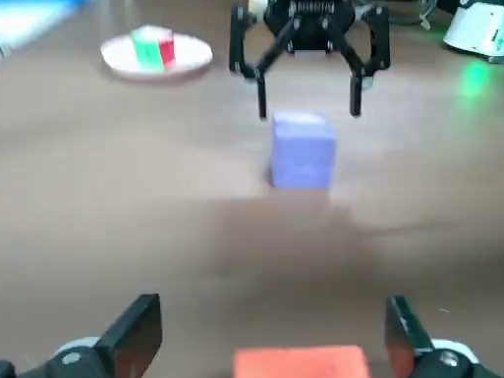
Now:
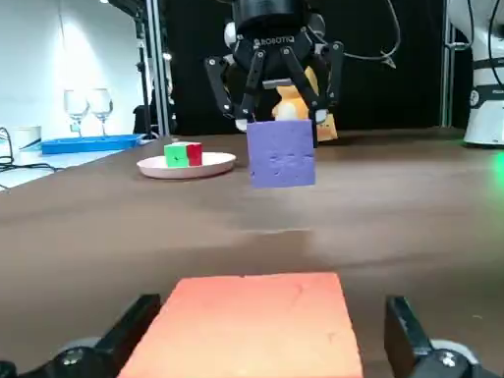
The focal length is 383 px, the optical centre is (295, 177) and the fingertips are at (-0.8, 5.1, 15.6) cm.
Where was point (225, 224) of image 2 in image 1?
[219, 167]
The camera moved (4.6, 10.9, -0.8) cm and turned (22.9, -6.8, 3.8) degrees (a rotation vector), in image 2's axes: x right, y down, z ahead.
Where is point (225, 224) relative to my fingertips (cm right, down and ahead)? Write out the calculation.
Match in image 1: (219, 167)
Lens distortion: small
With the camera's turn undone = (219, 167) rotated by (-22.9, 6.8, -3.8) degrees = (267, 330)
Disparity in y = 330 - 224 = 106 px
Pixels from centre = 330 - 177 = 153 px
Depth = (focal length · move down - pixels from centre · move ahead) / disparity = (383 · 10.9 - 153 · (-0.8)) / 106 = (4174.7 - (-122.4)) / 106 = 4297.1 / 106 = 40.5 cm
Right of the camera = (x - centre x) · depth / focal length = (225 - 295) · 40.5 / 383 = -7.4 cm
Down from the camera = (y - centre y) · depth / focal length = (224 - 177) · 40.5 / 383 = 5.0 cm
From the fingertips = (right, down, depth) - fingertips = (-7.4, 5.0, 40.5) - (-0.8, 5.1, 15.6) = (-6.6, -0.1, 24.9) cm
Between the fingers? no
